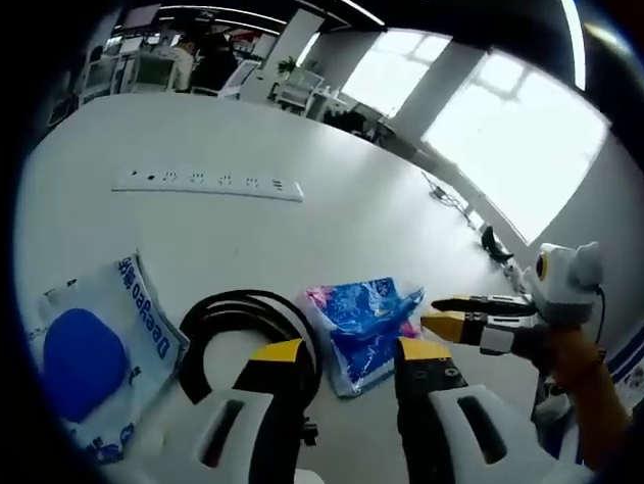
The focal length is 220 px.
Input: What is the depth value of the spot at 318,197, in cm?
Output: ~35.5 centimeters
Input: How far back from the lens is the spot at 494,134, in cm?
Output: ~148.5 centimeters
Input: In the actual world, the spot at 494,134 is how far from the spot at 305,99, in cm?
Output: ~241.0 centimeters
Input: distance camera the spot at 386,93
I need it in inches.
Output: ~103.8 inches
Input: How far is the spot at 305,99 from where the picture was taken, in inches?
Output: ~100.1 inches
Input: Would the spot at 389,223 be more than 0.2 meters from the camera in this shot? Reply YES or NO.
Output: YES
